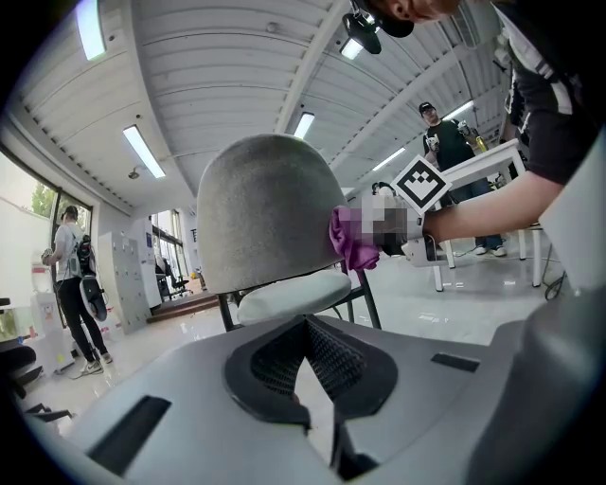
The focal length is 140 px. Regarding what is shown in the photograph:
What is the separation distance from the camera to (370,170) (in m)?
5.065

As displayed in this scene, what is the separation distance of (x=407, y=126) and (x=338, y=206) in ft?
15.549

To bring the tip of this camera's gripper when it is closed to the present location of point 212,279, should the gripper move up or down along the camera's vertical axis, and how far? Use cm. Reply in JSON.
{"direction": "down", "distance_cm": 3.0}

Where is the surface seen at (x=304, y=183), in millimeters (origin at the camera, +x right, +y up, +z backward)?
(2, 113, -255)

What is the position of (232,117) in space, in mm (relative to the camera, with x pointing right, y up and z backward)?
(-1167, 2076, -1762)

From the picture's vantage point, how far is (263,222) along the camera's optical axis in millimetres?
246

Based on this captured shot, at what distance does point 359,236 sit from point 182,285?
5.594m

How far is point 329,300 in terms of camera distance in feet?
1.321

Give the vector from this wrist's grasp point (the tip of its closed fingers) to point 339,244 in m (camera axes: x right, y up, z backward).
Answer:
(0.061, 0.051, -0.158)

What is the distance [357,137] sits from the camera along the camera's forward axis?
2988 millimetres

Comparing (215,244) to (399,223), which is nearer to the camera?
(399,223)

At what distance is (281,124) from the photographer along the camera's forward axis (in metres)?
2.090

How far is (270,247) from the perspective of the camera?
25.3 cm

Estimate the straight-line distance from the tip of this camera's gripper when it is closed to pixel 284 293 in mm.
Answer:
404

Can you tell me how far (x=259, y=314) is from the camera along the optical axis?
0.402 meters

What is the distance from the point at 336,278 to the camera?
0.503 m

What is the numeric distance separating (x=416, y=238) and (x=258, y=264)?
0.270 meters

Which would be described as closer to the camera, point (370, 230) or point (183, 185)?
point (370, 230)

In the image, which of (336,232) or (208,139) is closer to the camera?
(336,232)

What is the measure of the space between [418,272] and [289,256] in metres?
1.805

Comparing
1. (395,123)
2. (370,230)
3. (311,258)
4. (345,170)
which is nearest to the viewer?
(370,230)

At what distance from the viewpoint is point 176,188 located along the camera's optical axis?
267.8cm

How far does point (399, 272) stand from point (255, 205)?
1.981 meters

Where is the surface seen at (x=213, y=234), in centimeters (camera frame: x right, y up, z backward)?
(-17.9, 1.9, -25.9)

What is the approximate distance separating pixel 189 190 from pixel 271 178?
13.117ft

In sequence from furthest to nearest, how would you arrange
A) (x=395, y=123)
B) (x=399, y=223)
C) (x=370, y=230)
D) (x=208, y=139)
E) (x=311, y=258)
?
(x=395, y=123) > (x=208, y=139) > (x=311, y=258) > (x=370, y=230) > (x=399, y=223)

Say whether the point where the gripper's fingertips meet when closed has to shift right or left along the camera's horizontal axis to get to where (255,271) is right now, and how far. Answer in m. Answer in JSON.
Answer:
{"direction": "left", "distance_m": 0.098}
